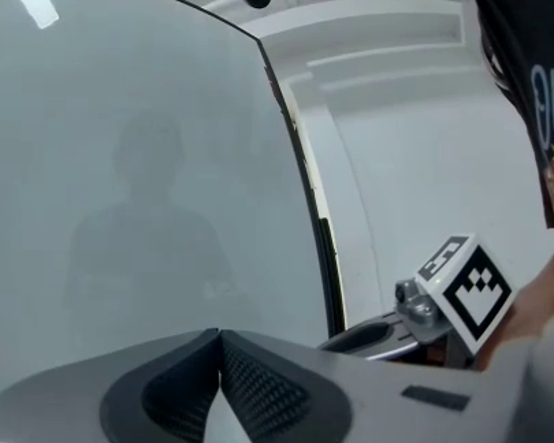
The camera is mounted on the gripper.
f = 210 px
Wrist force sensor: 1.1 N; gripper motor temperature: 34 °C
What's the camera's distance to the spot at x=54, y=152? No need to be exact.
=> 11 cm.
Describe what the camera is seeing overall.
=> A large, smooth grey surface with a dark edge fills the left of the view, with a faint reflection of a person in it. To its right is a pale, curved-looking background, and a person's arm is near a cube with printed patterns attached to a metal fitting. The gripper's dark fingers are at the bottom.
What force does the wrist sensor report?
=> 1.1 N
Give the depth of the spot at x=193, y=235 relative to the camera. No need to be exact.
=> 20 cm.
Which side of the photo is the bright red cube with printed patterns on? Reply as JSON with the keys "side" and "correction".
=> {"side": "right", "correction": "The cube is not red; it is white with black printed patterns."}
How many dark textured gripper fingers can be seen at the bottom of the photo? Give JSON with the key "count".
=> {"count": 2}
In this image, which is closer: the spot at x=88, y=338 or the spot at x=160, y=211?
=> The spot at x=88, y=338.
